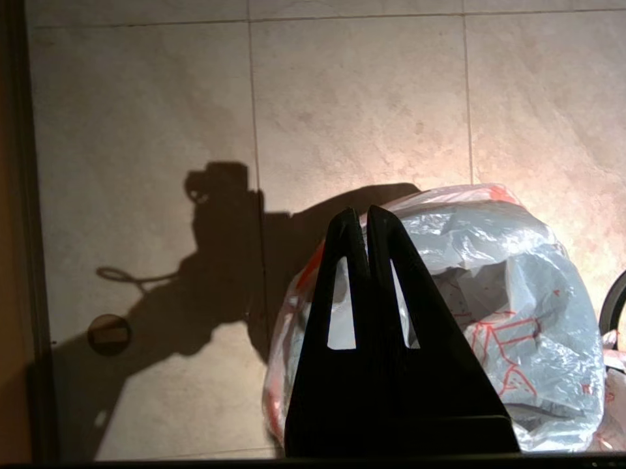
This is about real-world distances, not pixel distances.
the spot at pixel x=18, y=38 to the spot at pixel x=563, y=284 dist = 28.1 inches
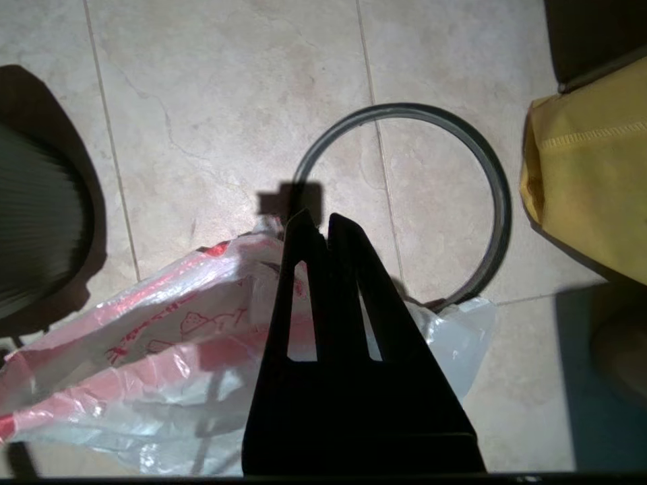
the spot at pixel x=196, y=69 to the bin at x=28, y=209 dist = 9.5 inches
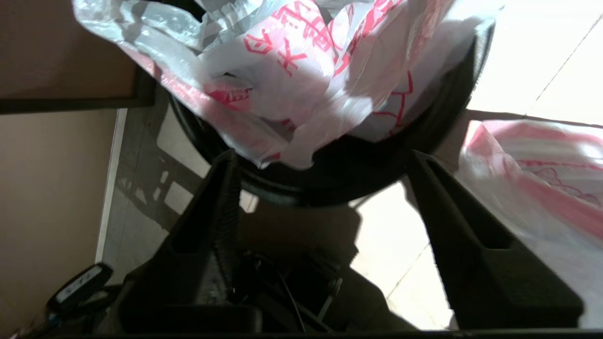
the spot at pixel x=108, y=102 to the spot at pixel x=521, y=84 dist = 26.5 inches
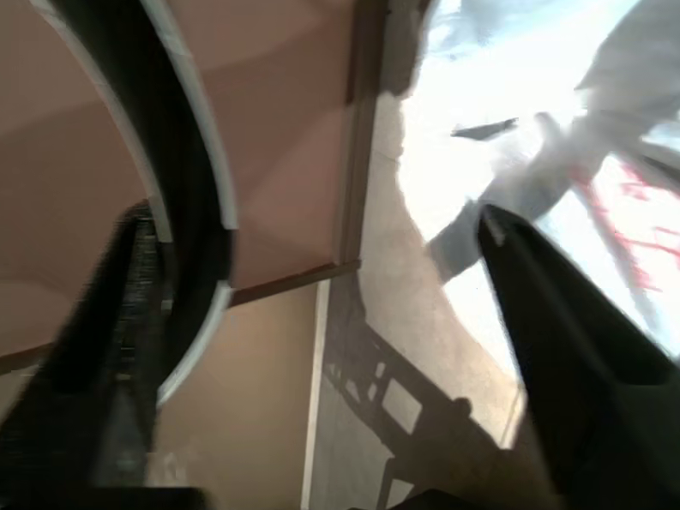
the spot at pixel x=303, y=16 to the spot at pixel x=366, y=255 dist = 13.0 inches
